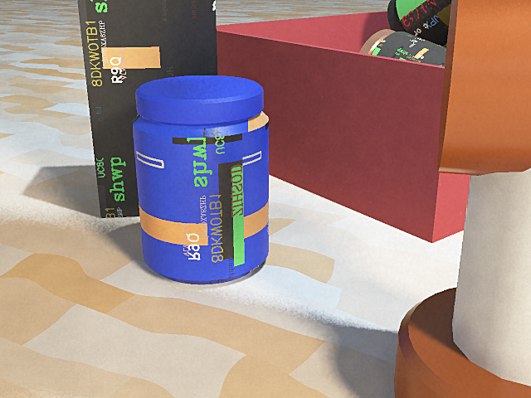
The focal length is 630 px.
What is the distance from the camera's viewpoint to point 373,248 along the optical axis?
1.409 feet

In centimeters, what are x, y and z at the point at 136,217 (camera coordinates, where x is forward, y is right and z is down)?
(48.0, -9.8, 1.4)

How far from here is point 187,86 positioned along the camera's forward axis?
373 mm

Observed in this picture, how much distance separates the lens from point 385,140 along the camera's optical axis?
0.449m

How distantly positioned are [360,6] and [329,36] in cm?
167.3

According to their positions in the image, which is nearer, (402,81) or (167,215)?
(167,215)

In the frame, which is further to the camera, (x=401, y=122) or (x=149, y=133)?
(x=401, y=122)

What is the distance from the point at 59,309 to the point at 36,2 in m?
2.453

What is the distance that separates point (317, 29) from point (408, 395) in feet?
1.699

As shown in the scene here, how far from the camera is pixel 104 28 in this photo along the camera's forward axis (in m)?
0.429

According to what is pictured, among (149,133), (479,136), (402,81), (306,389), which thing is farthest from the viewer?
(402,81)

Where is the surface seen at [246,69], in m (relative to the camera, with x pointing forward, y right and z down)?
(0.561, -0.017, -0.116)

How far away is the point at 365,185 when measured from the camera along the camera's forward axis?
0.475m

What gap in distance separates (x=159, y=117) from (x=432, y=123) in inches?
7.09

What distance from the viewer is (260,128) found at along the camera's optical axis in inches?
14.33

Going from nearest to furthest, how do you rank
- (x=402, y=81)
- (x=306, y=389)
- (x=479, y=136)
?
(x=479, y=136) < (x=306, y=389) < (x=402, y=81)

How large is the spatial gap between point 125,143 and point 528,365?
317 millimetres

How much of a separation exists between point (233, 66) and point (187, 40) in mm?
143

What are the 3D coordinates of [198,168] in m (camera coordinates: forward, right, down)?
(0.350, -0.037, -0.017)

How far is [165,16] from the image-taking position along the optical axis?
0.429 meters

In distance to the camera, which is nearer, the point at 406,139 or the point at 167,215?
the point at 167,215

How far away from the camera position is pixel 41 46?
1338mm

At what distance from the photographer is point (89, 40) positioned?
16.94 inches
